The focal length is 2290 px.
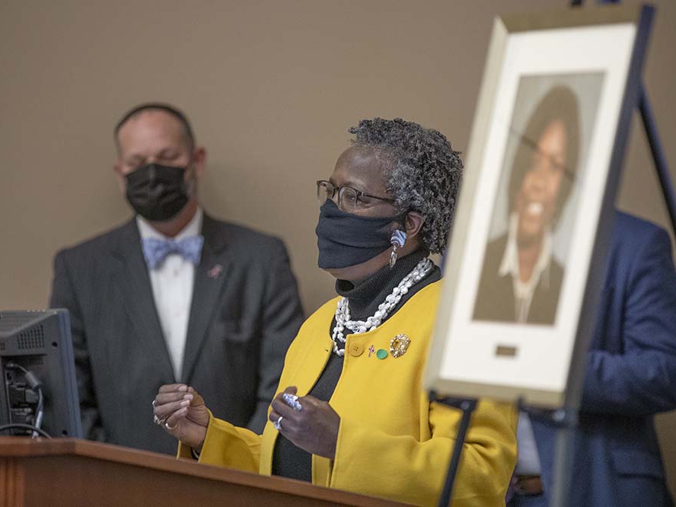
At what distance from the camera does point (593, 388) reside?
218 inches

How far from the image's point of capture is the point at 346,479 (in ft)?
13.5

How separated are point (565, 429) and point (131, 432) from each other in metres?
5.31

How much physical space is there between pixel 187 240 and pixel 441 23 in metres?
1.48

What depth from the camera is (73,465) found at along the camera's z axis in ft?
11.2

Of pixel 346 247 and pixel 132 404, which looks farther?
pixel 132 404

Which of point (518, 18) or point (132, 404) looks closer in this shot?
point (518, 18)

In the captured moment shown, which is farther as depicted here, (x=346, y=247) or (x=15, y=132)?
(x=15, y=132)

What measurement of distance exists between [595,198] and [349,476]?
1.34 metres

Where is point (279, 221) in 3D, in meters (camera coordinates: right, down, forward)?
(-0.24, -0.13, 9.35)

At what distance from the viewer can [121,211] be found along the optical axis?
9.46 meters

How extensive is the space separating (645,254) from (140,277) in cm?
297

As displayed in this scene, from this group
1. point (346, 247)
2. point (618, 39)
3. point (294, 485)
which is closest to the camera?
point (618, 39)

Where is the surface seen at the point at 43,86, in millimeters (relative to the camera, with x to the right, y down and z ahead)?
(-1228, -697, 9560)

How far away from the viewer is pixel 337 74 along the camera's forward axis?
9.28 m

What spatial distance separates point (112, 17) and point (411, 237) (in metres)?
4.89

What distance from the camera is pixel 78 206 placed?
950 cm

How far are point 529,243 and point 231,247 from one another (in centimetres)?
554

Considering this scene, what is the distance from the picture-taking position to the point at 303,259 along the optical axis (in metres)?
9.21

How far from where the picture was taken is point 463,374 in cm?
295

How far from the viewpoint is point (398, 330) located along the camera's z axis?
4.59m

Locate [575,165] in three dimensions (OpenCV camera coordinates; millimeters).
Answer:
(307, -114, 2958)

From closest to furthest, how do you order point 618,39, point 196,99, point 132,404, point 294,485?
point 618,39 < point 294,485 < point 132,404 < point 196,99
